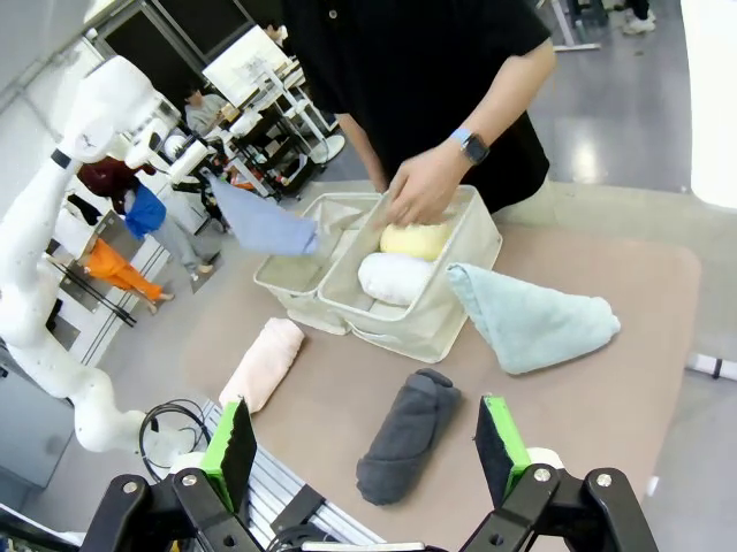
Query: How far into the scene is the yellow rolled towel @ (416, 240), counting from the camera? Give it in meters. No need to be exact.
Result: 0.76 m
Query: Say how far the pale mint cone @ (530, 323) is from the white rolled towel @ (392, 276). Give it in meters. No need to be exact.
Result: 0.29 m
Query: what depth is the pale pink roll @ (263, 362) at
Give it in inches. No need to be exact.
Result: 32 in
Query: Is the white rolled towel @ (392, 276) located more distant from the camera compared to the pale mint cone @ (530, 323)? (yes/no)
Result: Yes
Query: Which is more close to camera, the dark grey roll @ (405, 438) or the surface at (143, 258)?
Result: The dark grey roll @ (405, 438)
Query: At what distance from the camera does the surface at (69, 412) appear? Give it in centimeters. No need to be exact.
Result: 332 cm
